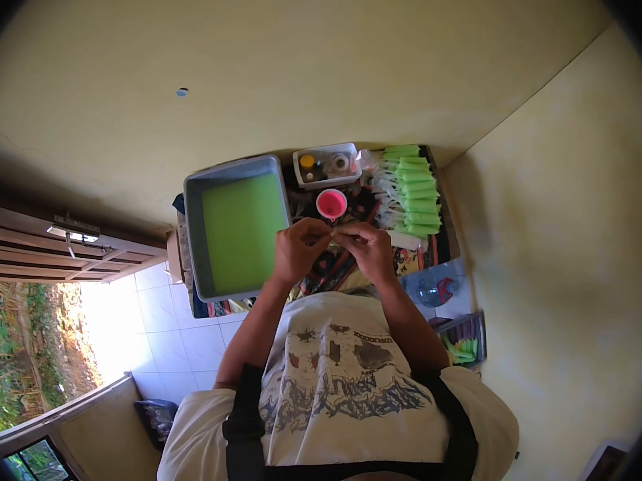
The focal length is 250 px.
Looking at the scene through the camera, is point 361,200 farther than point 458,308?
No

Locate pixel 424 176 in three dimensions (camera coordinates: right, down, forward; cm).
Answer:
(35.1, -21.7, 76.9)

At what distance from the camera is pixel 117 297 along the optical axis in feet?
4.538

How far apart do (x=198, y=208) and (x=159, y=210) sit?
23.0cm

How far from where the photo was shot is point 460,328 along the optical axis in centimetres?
113.6

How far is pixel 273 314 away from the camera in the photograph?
421mm

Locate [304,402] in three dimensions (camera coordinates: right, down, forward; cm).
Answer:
(-1.9, 19.7, 25.4)

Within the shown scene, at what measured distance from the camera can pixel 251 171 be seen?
740 mm

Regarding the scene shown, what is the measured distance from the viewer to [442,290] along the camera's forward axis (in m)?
1.045

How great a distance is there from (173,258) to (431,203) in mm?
1177

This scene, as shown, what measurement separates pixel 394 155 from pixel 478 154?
400mm

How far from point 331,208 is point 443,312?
3.662 ft

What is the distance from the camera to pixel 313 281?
2.521 feet

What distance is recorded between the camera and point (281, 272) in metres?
0.419

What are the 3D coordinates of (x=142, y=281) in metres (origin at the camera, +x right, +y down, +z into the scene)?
(-1.246, 0.284, 1.381)

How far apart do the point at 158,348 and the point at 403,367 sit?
1.717 m

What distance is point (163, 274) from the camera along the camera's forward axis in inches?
55.29

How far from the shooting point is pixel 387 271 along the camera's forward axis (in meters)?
0.433

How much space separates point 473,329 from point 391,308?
1.039m
